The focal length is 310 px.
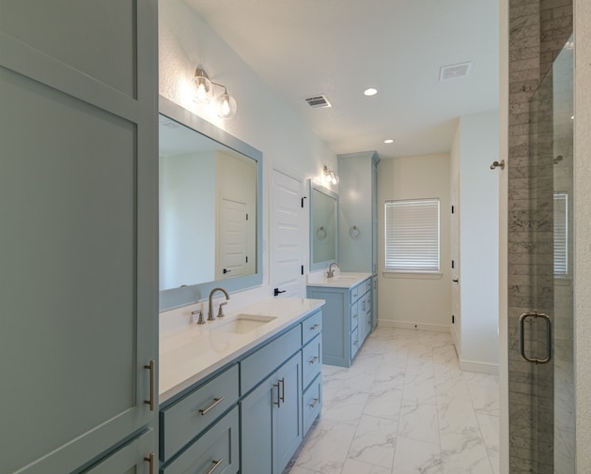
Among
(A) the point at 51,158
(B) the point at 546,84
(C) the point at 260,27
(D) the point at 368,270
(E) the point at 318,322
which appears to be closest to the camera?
(A) the point at 51,158

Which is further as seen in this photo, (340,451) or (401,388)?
(401,388)

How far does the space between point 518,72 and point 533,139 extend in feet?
1.10

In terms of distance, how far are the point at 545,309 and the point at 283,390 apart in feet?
4.38

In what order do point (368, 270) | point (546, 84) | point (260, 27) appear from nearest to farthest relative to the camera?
point (546, 84), point (260, 27), point (368, 270)

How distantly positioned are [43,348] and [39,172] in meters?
0.36

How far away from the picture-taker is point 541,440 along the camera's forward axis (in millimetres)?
1378

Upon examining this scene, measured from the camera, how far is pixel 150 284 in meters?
0.90

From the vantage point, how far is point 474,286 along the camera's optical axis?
3.34 meters

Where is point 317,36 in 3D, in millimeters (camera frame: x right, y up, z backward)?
(144, 1332, -2061)

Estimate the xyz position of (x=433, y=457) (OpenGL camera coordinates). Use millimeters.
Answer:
(894, -1428, -2009)

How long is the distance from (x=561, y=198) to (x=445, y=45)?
151cm

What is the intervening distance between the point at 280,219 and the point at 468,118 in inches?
91.7

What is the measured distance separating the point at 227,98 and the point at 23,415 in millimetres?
1835

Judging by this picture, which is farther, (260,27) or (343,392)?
(343,392)

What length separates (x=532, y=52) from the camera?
4.76 feet

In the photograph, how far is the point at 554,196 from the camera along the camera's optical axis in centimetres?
127

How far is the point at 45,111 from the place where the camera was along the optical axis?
2.13ft

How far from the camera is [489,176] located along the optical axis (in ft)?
10.7

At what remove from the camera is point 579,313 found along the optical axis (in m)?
0.82

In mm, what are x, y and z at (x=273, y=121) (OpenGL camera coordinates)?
(-195, 1048, -2826)

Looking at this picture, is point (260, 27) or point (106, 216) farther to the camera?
point (260, 27)

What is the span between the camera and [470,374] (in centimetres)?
327
